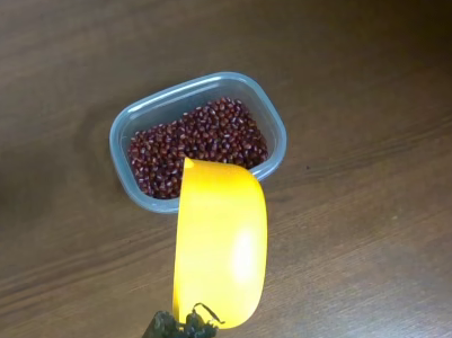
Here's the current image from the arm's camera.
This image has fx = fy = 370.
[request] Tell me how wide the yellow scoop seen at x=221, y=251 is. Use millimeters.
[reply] roughly 26 millimeters
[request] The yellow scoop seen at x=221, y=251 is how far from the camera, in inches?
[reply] roughly 4.0 inches
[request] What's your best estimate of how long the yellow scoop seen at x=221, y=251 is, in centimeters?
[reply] roughly 4.5 centimeters
